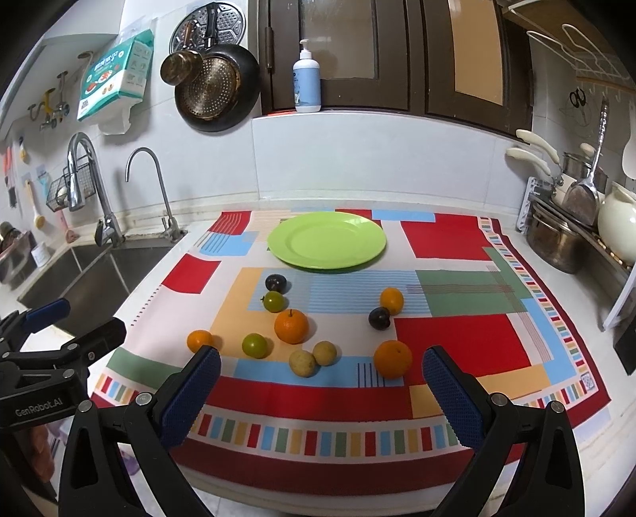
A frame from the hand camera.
Give the range difference of the point at (339, 273) relative to the point at (265, 365). I need it in centimetres.
13.4 centimetres.
What's the spatial distance between the point at (322, 173) and the point at (339, 273)? I need it in centimetres.
27.1 centimetres.
How far does the point at (322, 173) lie from the point of view of this shot? I need it in centimetres.
52.7 centimetres.
